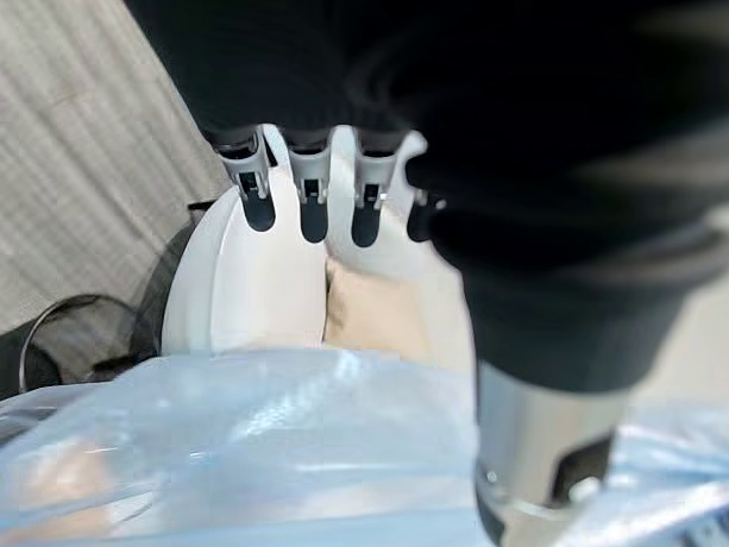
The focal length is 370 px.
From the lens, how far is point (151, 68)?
105.2 centimetres

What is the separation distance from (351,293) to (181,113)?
2.458 feet

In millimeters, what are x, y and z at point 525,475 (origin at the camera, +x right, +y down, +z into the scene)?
(30, 38, 68)

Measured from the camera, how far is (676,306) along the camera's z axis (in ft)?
0.165

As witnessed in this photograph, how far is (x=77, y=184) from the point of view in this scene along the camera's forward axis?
75.4 cm

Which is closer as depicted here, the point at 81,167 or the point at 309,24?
the point at 309,24

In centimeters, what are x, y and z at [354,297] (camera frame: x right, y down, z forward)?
(-2.3, 6.0, 89.5)

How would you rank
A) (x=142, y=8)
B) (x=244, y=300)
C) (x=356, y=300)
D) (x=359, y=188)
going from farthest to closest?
(x=356, y=300)
(x=244, y=300)
(x=359, y=188)
(x=142, y=8)

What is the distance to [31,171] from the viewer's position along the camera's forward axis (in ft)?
2.230

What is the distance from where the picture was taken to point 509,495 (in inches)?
2.80

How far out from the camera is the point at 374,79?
0.063 m

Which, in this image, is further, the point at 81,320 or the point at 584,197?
the point at 81,320

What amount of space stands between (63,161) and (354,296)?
64.0 cm

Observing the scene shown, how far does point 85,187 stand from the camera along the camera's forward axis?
766 millimetres

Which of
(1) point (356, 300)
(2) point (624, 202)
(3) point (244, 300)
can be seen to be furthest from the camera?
(1) point (356, 300)

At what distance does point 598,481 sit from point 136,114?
1.152 meters

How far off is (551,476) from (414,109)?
0.223 feet

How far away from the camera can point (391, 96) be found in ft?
0.205

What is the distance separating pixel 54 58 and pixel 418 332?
3.147ft

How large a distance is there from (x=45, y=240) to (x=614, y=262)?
2.825ft

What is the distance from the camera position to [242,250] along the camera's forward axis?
2.312 feet

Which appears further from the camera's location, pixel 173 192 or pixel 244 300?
pixel 173 192

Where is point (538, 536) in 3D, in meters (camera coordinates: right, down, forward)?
(0.036, 0.055, 0.075)
